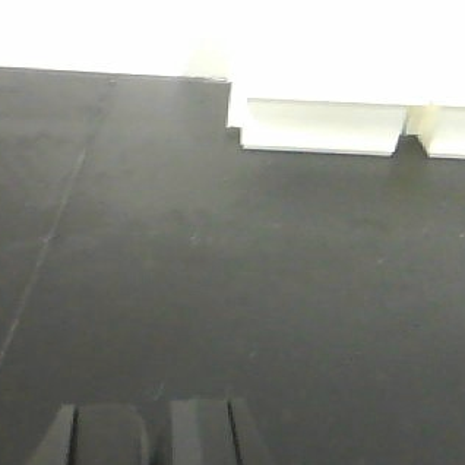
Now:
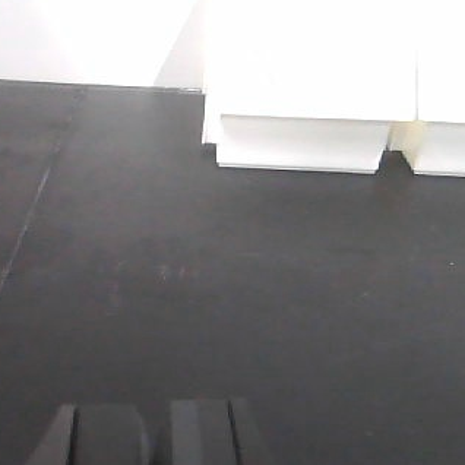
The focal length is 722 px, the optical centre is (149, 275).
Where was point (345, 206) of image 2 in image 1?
[363, 185]
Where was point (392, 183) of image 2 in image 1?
[407, 165]
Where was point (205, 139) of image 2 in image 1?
[230, 123]
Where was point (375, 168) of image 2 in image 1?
[391, 151]
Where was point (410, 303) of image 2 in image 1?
[421, 269]
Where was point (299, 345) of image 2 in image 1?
[317, 303]
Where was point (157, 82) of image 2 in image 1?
[184, 72]
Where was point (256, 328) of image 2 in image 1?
[279, 288]
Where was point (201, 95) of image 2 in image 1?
[226, 84]
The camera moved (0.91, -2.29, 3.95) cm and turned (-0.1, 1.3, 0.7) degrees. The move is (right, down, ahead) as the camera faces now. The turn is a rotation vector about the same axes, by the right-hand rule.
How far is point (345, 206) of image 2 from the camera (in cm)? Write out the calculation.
Same point in image 1: (363, 185)
Lens distortion: small
Without the rotation = (363, 185) rotated by (0.1, -1.3, -0.7) degrees = (344, 182)
Parallax in y = 182 - 206 = -24 px
Pixels from centre = 182 - 275 = -93 px
Depth = (focal length * move down - pixels from centre * move ahead) / parallax = (722 * (-2.29) - (-93) * 3.95) / (-24) = (-1653.38 - (-367.35)) / (-24) = -1286.03 / (-24) = 53.6 cm
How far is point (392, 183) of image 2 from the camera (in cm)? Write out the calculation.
Same point in image 1: (407, 165)
Lens distortion: small
Without the rotation = (407, 165) rotated by (0.1, -1.3, -0.7) degrees = (387, 162)
Parallax in y = 162 - 183 = -21 px
Pixels from centre = 162 - 275 = -113 px
Depth = (focal length * move down - pixels from centre * move ahead) / parallax = (722 * (-2.29) - (-113) * 3.95) / (-21) = (-1653.38 - (-446.35)) / (-21) = -1207.03 / (-21) = 57.5 cm
